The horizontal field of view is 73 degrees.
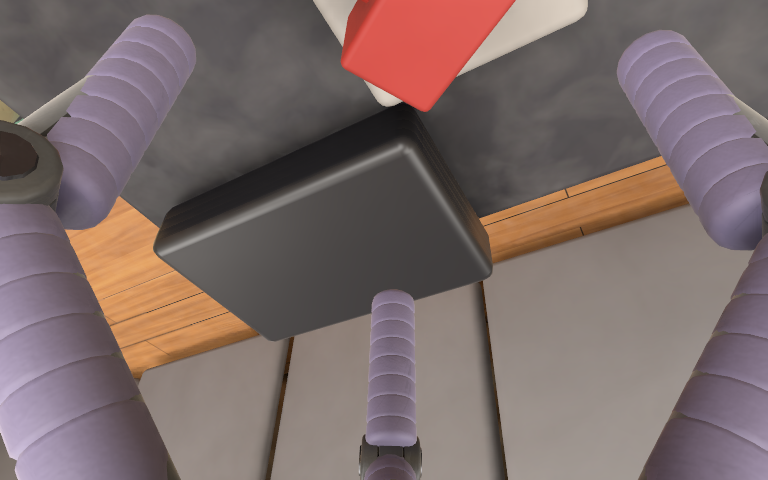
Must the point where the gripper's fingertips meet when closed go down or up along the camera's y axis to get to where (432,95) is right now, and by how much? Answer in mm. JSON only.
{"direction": "up", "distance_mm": 35}

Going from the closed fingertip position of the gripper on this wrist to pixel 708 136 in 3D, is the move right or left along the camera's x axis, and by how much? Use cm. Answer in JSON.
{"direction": "right", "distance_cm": 4.6}

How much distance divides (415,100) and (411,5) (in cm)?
3.6

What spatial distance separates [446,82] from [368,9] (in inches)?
1.51

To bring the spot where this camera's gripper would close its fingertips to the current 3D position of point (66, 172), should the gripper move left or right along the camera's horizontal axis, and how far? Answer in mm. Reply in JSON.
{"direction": "left", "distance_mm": 48}

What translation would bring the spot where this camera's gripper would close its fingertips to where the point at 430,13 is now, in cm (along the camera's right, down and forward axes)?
(1.1, -5.6, 4.6)

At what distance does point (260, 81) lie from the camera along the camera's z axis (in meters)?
0.33

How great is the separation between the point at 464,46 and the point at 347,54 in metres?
0.04

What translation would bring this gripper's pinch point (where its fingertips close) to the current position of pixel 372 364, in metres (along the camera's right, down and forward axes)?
(-0.008, 0.056, 0.023)

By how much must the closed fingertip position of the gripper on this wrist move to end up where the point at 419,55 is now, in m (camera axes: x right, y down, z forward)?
(0.009, -0.046, 0.057)

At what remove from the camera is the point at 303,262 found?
383 millimetres

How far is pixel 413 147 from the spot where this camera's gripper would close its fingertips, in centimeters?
18.3

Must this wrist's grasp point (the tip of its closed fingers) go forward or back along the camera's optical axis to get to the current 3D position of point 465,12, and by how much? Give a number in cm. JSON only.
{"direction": "forward", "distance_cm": 4.5}

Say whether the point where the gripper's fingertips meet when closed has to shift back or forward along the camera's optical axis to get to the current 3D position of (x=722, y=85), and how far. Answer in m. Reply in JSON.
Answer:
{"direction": "back", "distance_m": 0.041}

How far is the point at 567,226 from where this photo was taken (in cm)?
147.1

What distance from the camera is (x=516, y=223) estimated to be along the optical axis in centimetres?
146.8

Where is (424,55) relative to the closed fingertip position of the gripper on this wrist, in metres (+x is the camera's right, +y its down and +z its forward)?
(0.010, -0.046, 0.057)

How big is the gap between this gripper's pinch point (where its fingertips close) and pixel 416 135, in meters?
0.19

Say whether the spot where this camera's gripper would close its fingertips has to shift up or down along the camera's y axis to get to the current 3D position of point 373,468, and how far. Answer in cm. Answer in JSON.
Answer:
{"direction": "down", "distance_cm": 7.8}

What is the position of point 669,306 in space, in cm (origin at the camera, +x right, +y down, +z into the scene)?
(64.6, 15.0, 116.8)
